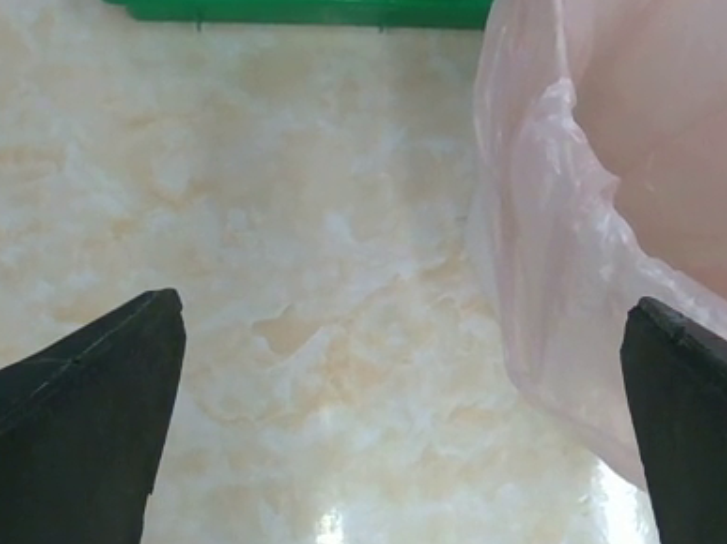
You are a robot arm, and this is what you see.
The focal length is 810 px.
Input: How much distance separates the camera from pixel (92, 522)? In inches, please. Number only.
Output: 4
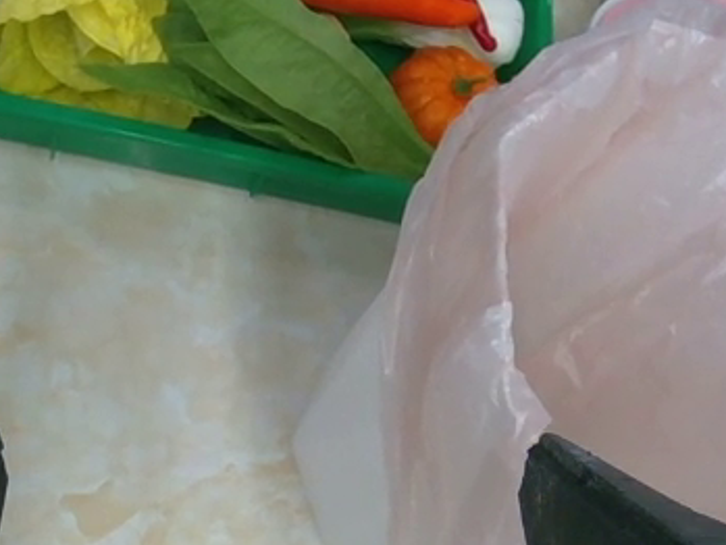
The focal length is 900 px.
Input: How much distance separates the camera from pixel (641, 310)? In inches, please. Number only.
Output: 16
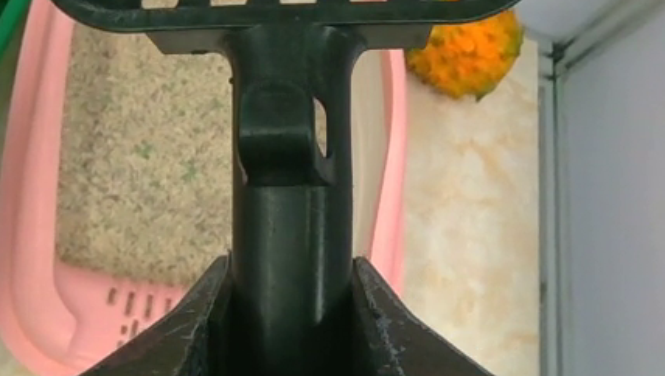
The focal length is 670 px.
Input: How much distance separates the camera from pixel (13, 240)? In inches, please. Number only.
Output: 16
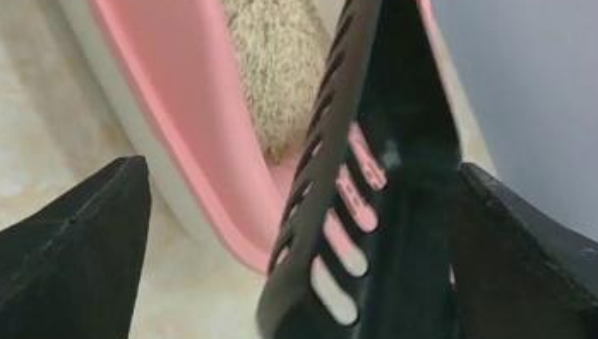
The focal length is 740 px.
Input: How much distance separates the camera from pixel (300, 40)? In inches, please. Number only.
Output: 25
